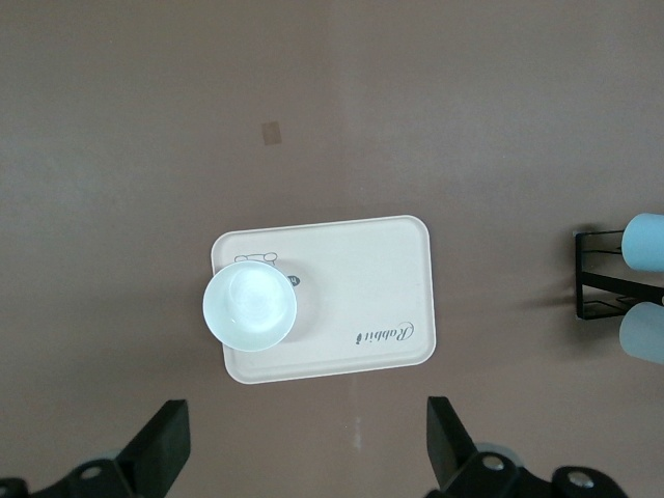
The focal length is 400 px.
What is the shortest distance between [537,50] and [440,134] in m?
0.182

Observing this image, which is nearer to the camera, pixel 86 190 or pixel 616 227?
pixel 86 190

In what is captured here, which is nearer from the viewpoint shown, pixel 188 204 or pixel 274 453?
pixel 188 204

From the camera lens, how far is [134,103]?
21.05 inches

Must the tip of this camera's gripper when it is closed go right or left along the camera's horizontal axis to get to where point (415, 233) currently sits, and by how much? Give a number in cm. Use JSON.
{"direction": "right", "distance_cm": 12.5}

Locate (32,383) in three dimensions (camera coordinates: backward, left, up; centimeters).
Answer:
(-56.5, 42.9, -18.4)

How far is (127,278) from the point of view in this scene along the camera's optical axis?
0.559m

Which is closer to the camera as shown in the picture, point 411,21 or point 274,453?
point 411,21

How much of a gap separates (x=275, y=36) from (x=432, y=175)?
0.937 feet

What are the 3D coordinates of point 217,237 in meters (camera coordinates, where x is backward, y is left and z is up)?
(-0.561, 0.165, 0.023)

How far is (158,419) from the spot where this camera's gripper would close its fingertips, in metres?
0.058

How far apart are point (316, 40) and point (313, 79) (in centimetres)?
5.1

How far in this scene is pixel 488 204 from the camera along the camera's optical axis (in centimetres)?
58.2

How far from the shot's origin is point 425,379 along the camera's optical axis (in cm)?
60.3

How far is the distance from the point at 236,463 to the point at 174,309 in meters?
0.248

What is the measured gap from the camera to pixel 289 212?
0.564 m

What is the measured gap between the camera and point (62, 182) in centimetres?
54.0

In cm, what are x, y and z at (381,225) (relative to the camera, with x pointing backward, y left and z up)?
(-57.3, -6.5, 4.0)

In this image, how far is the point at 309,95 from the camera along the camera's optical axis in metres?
0.548

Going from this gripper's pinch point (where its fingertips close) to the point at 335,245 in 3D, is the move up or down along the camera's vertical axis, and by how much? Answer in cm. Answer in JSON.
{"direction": "up", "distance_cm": 7.4}

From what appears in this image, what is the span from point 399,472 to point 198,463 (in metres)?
0.304

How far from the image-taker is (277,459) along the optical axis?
60.0cm

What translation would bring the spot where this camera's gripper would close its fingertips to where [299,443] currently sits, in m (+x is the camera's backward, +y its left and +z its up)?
(-0.436, 0.044, -0.223)

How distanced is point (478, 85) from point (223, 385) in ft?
1.847

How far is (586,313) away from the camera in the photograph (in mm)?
600
